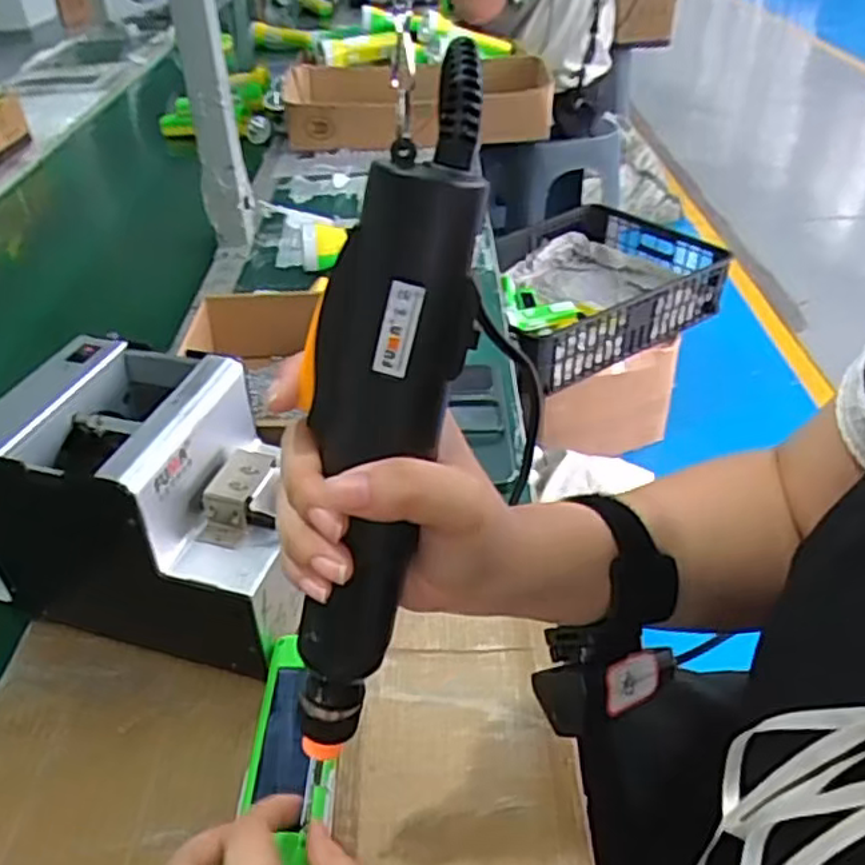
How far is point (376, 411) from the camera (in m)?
0.258
